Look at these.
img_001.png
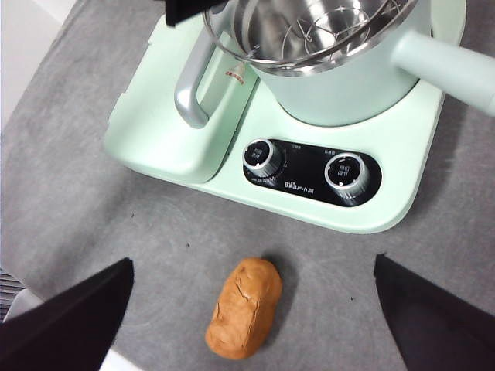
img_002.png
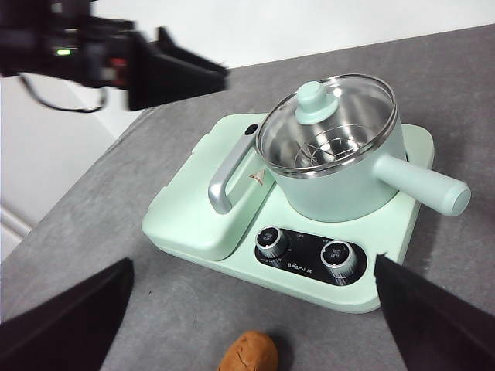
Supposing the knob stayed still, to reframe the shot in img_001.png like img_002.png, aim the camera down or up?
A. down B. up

B. up

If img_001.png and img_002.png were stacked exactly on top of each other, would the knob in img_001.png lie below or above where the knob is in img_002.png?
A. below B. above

B. above

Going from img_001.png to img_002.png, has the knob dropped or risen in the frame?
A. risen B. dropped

B. dropped

